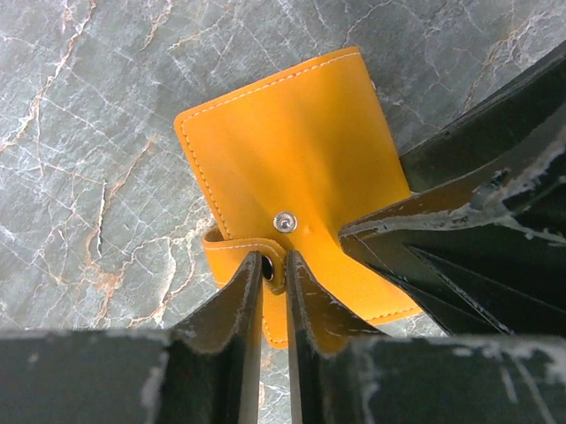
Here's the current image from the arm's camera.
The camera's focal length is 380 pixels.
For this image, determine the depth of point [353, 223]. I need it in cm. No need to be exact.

Roughly 13 centimetres.

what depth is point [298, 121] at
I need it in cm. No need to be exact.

Somewhere near 14 centimetres.

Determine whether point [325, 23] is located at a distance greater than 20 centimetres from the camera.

no

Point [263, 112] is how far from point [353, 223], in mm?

My estimate is 51 millimetres.

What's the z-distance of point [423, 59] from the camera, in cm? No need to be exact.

I'd estimate 15 centimetres.

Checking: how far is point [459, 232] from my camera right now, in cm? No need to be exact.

It's 9 centimetres away.

